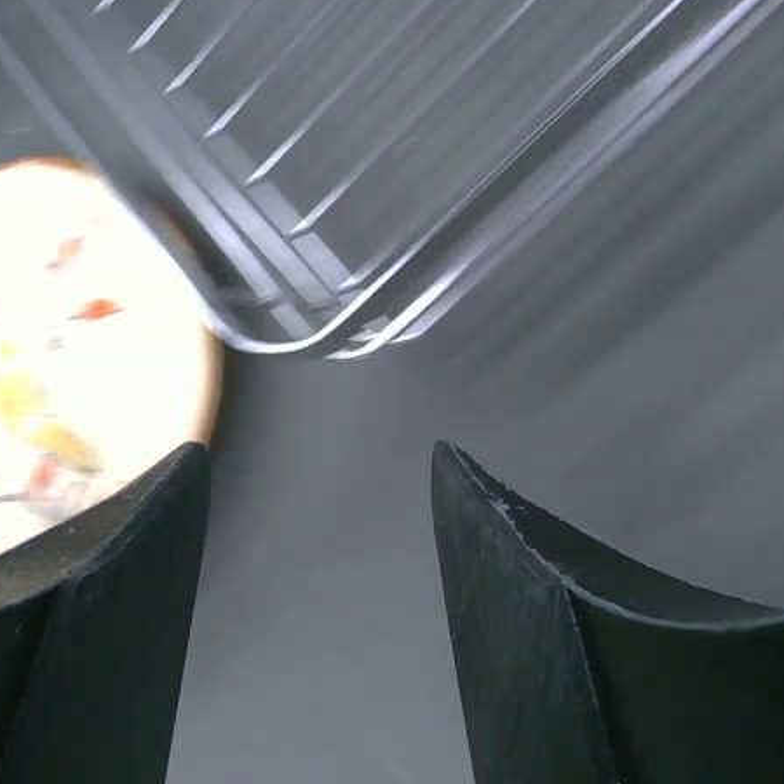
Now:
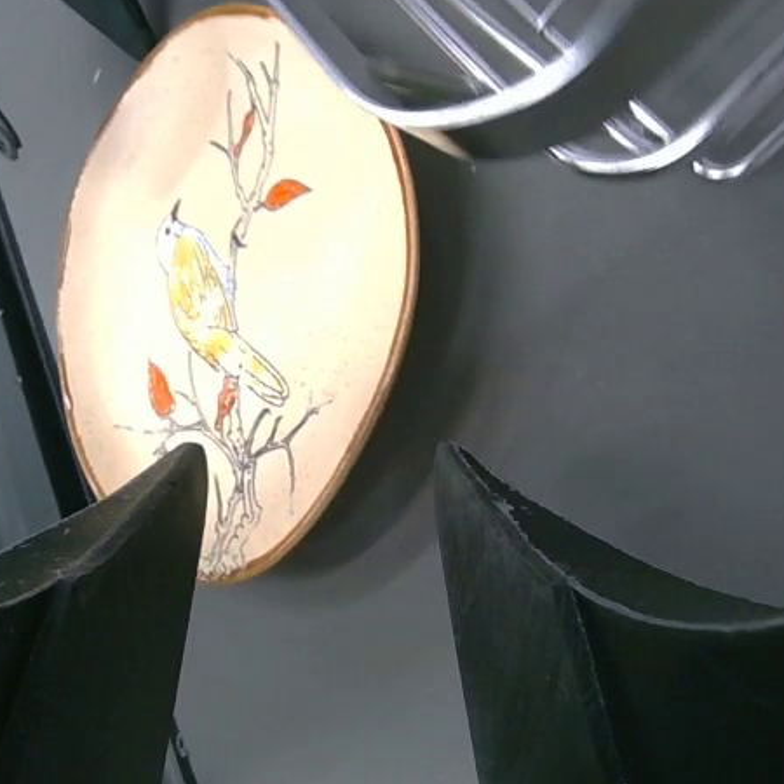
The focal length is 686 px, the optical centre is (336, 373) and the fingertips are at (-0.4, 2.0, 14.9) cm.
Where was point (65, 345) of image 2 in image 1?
out of view
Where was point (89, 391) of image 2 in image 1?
out of view
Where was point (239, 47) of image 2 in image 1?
[55, 192]
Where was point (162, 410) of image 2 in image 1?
out of view
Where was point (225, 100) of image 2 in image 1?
[41, 230]
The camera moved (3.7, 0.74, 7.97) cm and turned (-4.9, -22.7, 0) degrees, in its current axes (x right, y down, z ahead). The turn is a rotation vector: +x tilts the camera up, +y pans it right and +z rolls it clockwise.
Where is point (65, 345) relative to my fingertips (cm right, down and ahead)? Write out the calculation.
In image 1: out of view, so can't triangulate
Depth by eye ≈ 30.9 cm
Right of the camera = (x - centre x) × depth / focal length = (65 - 336) × 30.9 / 686 = -12.2 cm
Down from the camera = (y - centre y) × depth / focal length = (345 - 373) × 30.9 / 686 = -1.3 cm
From the fingertips = (right, down, depth) - fingertips = (-12.2, -1.3, 30.9) - (-0.4, 2.0, 14.9) = (-11.8, -3.3, 16.0) cm
Is that point where the fingertips would close? no
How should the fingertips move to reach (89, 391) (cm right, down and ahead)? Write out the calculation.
In image 1: out of view, so can't triangulate
Depth by eye ≈ 30.1 cm
Right of the camera = (x - centre x) × depth / focal length = (89 - 336) × 30.1 / 686 = -10.8 cm
Down from the camera = (y - centre y) × depth / focal length = (391 - 373) × 30.1 / 686 = 0.8 cm
From the fingertips = (right, down, depth) - fingertips = (-10.8, 0.8, 30.1) - (-0.4, 2.0, 14.9) = (-10.4, -1.2, 15.2) cm
Is that point where the fingertips would close? no
